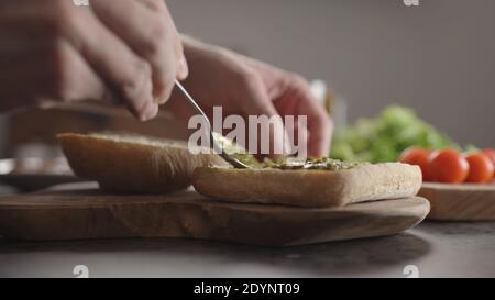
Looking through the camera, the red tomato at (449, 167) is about 73.5 cm away.
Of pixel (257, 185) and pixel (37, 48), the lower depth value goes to pixel (37, 48).
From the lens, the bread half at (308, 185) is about 55.3 cm away.
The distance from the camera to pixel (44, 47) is 49.1 cm.
